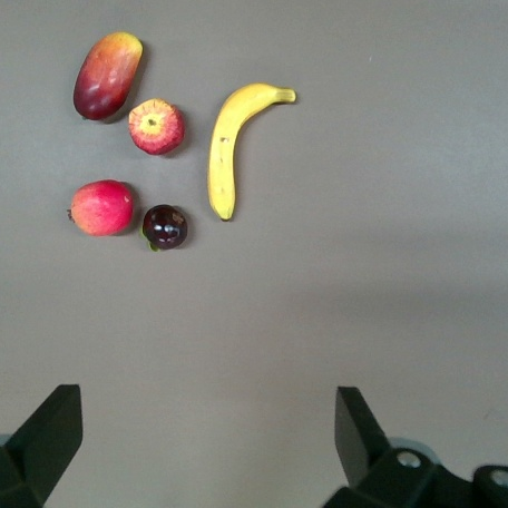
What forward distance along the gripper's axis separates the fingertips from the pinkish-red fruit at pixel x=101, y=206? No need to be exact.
39cm

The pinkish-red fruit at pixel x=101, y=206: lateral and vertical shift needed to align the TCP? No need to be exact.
16cm left and 8cm up

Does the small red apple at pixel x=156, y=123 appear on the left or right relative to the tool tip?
left

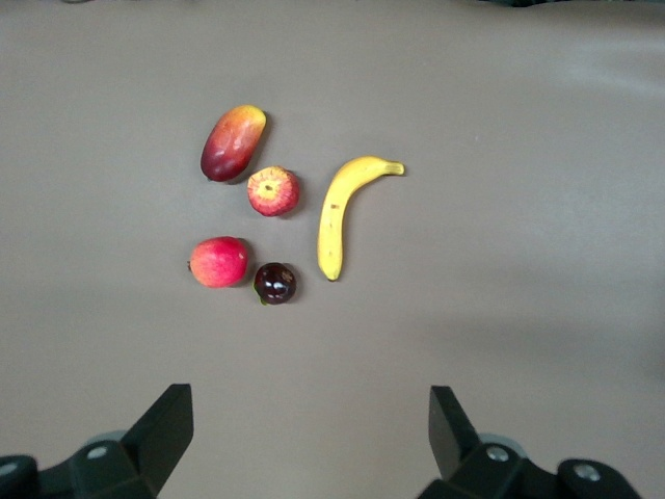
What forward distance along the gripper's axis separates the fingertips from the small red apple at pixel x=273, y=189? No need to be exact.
39cm

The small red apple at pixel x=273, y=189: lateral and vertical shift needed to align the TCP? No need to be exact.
7cm left and 11cm up

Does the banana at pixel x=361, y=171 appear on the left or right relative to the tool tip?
right

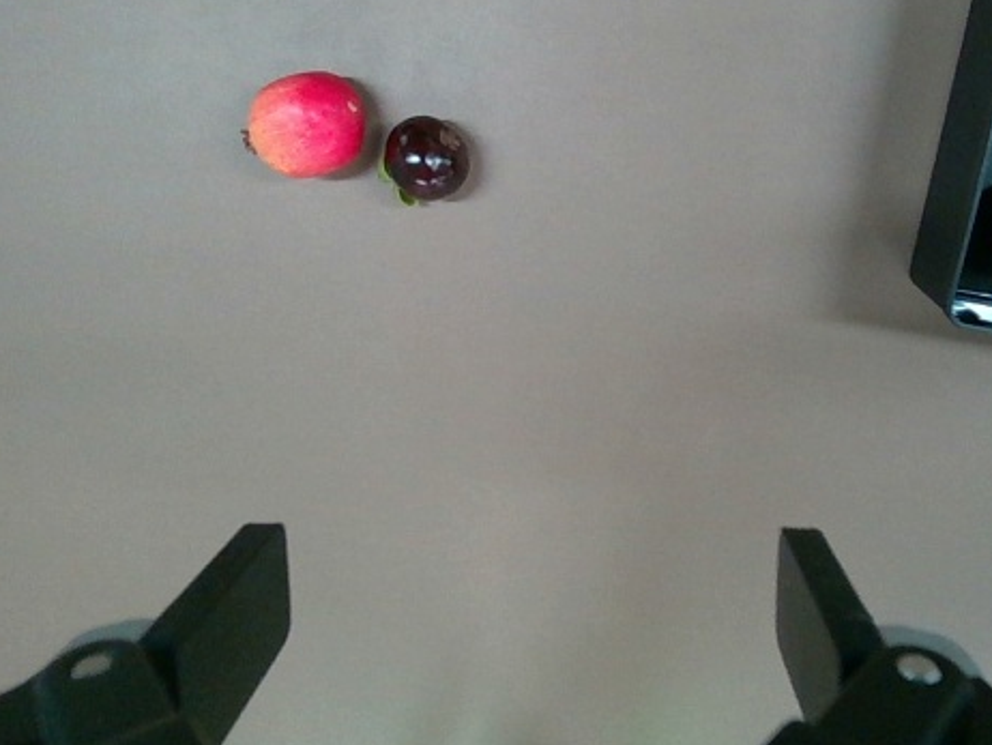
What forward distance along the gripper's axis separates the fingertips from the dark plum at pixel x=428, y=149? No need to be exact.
42cm

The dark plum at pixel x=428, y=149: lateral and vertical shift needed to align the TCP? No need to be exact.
10cm left and 10cm up

